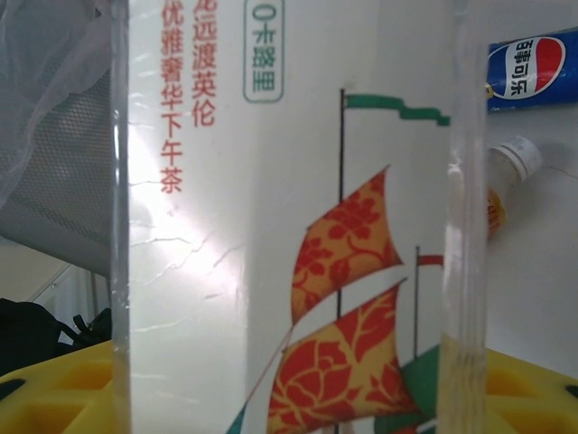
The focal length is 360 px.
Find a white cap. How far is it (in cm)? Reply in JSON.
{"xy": [520, 151], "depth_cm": 23.6}
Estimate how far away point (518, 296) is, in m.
0.229
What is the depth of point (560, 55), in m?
0.249
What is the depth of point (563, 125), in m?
0.275
